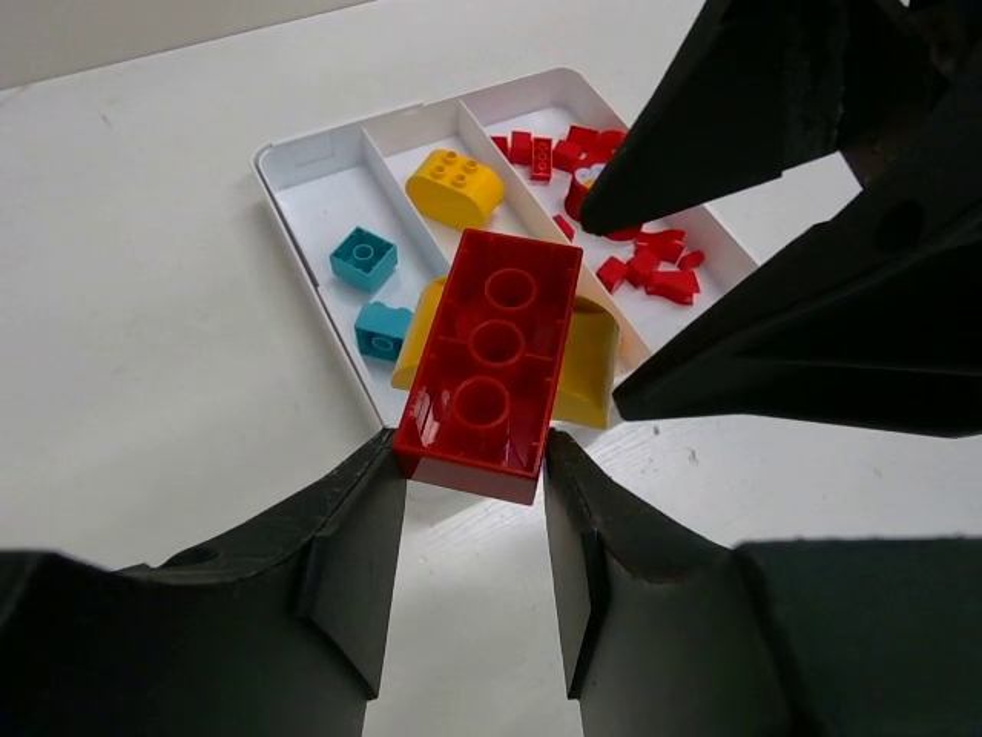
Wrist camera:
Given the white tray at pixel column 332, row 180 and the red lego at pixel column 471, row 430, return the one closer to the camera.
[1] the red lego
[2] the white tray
[1] the red lego

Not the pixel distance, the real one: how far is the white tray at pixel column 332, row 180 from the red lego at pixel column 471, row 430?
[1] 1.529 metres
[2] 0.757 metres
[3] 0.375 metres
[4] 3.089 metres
[3] 0.375 metres

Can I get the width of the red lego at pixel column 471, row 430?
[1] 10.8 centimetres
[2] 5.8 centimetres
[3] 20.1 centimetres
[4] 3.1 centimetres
[4] 3.1 centimetres

